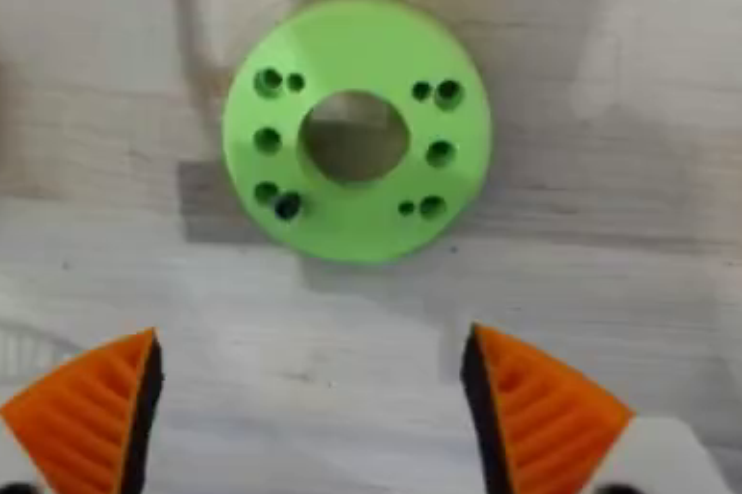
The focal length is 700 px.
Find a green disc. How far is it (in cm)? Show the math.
Position in the image: (360, 45)
Edges: (261, 226), (451, 36)
Span in the image = √((451 − 261)² + (226 − 36)²) = 269 px
Real span ≈ 8.9 cm
Depth = focal length × real span / span in the image = 700 × 8.9 / 269 = 23.2 cm
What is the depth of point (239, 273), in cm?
28.9
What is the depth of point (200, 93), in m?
0.252
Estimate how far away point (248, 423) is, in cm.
33.2
